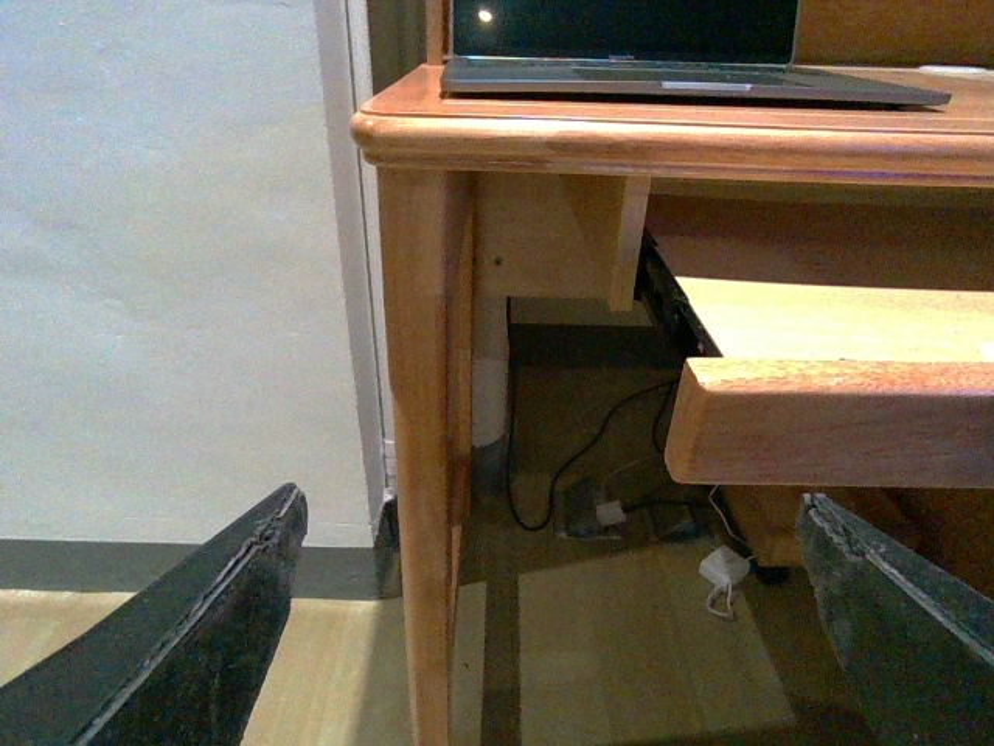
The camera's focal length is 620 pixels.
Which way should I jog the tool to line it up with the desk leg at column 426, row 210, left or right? left
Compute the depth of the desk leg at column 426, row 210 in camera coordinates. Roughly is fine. approximately 34 centimetres
